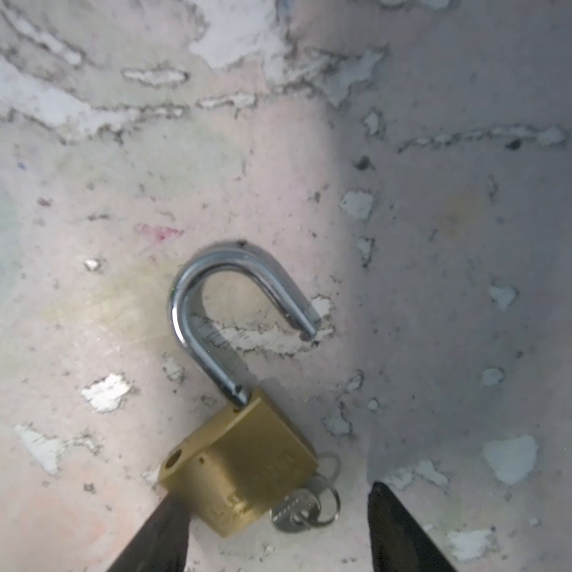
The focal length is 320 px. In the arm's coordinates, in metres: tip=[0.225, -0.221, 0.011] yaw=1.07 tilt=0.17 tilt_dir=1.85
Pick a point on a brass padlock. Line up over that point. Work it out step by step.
Brass padlock: pixel (246, 471)
Spot straight below the gripper: (272, 499)
Gap right in the picture ≈ -0.008 m
Gap up in the picture ≈ 0.015 m
Picture right, in the arm's axes = (cos(yaw), sin(yaw)) = (cos(1.07), sin(1.07)) = (0.480, 0.877)
Picture up, in the arm's axes = (-sin(yaw), cos(yaw)) = (-0.877, 0.480)
Move = gap right · picture right + gap up · picture up = -0.008 · (0.480, 0.877) + 0.015 · (-0.877, 0.480) = (-0.017, 0.000) m
Target = tip + move = (0.225, -0.221) + (-0.017, 0.000) = (0.208, -0.221) m
Distance to move = √((-0.017)² + 0.000²) = 0.017 m
Already lined up (within 0.02 m)? 0.017 < 0.02, so yes
